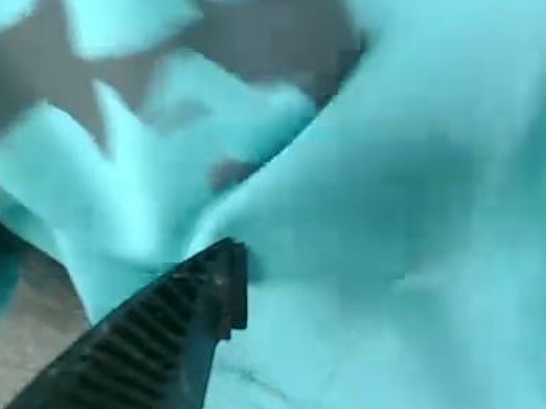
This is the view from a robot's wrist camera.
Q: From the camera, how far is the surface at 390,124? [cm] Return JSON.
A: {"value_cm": 12.5}
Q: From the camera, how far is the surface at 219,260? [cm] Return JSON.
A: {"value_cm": 12.8}
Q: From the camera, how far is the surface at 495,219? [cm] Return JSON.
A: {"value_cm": 14.2}
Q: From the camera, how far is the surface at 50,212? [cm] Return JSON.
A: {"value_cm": 14.9}
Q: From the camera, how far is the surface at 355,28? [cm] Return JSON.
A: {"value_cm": 12.5}
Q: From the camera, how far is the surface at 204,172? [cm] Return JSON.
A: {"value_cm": 14.6}
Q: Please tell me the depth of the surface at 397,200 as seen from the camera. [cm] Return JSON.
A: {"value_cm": 13.7}
